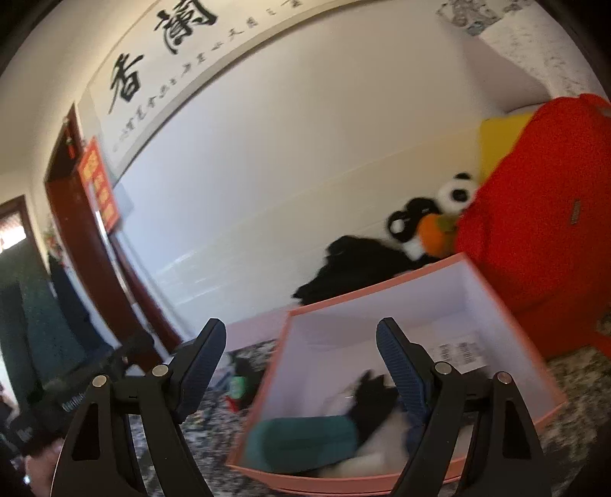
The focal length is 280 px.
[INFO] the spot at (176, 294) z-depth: 985 mm
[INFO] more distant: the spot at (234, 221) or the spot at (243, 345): the spot at (234, 221)
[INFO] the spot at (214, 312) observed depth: 966 mm
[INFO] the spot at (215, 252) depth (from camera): 845 mm
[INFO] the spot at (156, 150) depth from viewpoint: 736 mm
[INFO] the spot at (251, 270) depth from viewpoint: 837 mm
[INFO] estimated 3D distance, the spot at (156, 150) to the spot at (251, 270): 621 mm
